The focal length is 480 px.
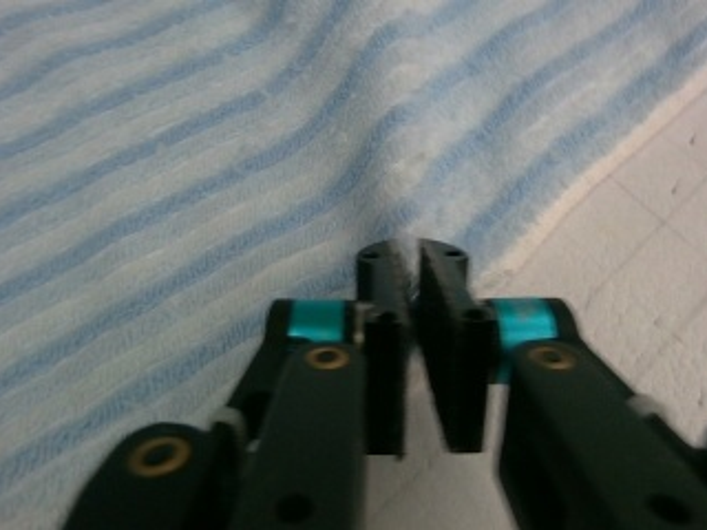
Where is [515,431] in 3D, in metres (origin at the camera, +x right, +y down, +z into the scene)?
(0.022, 0.023, 0.066)

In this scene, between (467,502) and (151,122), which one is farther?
(151,122)

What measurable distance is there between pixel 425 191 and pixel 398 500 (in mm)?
72

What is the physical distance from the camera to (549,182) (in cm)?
12.9

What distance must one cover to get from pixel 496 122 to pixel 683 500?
109mm

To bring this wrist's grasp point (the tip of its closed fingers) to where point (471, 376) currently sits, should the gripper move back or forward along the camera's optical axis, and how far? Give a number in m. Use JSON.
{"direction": "back", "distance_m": 0.038}

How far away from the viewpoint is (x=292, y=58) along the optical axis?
14.0 centimetres

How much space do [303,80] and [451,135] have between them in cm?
4.5

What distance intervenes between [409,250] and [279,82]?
0.068 metres

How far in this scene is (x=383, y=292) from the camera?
83 mm

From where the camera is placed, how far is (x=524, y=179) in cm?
12.8

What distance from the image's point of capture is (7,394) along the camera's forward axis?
0.103m

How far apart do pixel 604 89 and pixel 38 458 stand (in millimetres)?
172

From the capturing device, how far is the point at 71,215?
0.118 m

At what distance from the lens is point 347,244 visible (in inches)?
4.48

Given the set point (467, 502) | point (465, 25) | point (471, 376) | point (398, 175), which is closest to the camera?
point (471, 376)

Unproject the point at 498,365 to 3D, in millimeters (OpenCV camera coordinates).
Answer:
(23, 16, 75)

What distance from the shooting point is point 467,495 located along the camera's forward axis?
99mm

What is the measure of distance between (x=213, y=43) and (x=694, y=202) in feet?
0.467

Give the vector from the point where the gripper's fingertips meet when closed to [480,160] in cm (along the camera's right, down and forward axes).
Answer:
(2.5, -3.5, 1.7)

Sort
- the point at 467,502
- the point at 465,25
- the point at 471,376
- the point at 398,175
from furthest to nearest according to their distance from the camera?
the point at 465,25 > the point at 398,175 > the point at 467,502 > the point at 471,376

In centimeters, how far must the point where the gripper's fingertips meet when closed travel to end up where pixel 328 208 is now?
2.8

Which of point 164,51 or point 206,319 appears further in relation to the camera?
point 164,51

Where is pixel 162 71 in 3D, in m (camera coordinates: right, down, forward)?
(-0.054, -0.055, 0.136)

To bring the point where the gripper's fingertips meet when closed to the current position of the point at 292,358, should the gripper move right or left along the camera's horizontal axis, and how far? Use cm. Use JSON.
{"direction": "left", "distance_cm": 1.8}

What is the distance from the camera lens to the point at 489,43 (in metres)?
0.145

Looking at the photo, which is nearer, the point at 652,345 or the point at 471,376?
the point at 471,376
